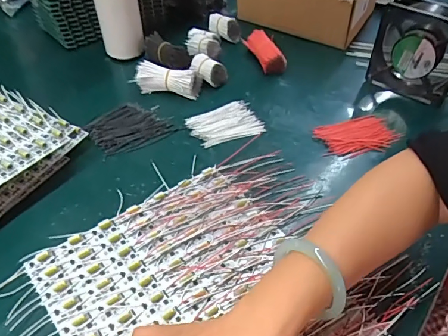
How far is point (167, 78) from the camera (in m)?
0.562
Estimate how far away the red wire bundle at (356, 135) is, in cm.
53.8
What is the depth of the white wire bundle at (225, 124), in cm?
54.0
